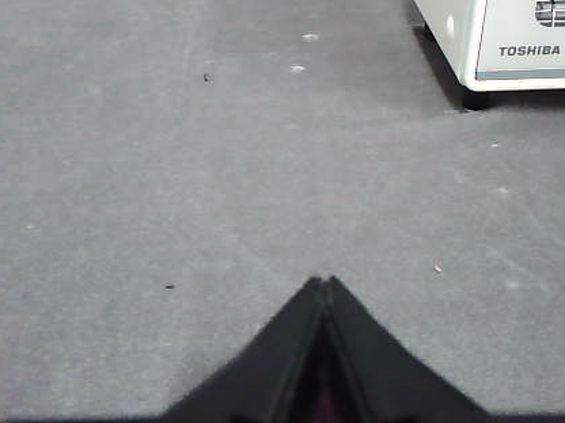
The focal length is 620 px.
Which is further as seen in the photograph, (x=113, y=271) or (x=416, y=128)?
(x=416, y=128)

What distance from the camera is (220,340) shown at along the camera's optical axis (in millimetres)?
280

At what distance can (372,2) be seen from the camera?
25.39 inches

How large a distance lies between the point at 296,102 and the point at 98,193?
0.164 m

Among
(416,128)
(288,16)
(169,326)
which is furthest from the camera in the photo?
(288,16)

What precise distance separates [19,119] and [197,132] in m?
0.131

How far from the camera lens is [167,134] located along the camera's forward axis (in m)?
0.429

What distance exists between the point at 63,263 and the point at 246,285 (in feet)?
0.315

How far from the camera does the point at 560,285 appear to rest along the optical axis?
297 mm

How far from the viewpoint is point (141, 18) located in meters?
0.620

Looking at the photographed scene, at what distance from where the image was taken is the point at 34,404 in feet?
0.848

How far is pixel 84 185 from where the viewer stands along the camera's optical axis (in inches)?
15.05

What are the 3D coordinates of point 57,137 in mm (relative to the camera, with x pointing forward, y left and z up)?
(430, 153, 51)

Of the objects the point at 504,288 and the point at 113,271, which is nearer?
the point at 504,288

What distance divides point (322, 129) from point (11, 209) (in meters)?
0.200

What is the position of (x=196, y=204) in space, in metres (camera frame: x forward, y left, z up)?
(0.363, 0.050, 0.005)

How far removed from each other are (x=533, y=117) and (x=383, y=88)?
0.375ft

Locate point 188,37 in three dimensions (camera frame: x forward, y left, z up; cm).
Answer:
(57.8, 8.9, 16.4)

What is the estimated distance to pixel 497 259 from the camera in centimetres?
31.4

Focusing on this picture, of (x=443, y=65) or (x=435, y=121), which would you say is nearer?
(x=435, y=121)

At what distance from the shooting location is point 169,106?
464 millimetres

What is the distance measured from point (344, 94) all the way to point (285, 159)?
10.5 cm

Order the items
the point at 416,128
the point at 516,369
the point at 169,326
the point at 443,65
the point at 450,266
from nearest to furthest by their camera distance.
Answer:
the point at 516,369 → the point at 169,326 → the point at 450,266 → the point at 416,128 → the point at 443,65
